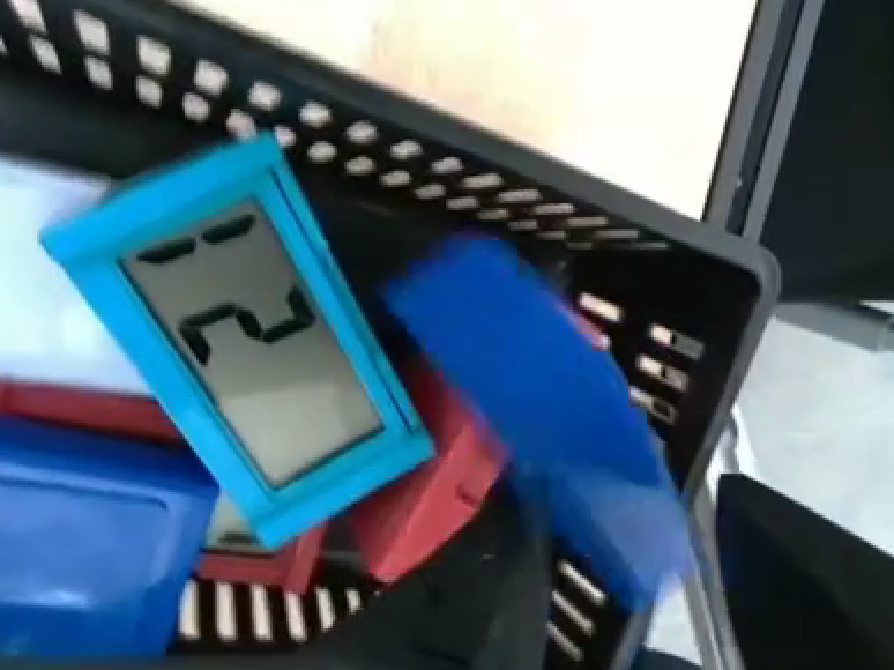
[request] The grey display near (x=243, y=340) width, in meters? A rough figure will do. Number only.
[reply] 0.02
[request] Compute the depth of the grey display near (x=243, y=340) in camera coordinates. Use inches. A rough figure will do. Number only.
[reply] 4
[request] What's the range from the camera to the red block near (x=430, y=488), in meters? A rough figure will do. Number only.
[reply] 0.13
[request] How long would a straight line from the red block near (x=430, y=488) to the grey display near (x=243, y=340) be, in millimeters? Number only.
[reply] 40
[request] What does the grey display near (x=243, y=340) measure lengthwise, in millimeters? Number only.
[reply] 41
